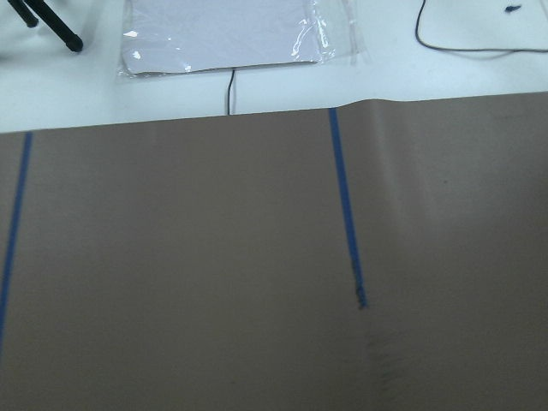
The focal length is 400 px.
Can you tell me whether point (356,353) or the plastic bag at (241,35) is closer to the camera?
Point (356,353)
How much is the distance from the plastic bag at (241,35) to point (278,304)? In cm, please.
Approx. 48.2 centimetres
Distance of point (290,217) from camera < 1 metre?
Yes
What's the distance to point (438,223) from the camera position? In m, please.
Approx. 0.452 metres
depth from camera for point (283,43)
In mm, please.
Approx. 679 millimetres
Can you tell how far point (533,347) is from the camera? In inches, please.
Approx. 15.7 inches
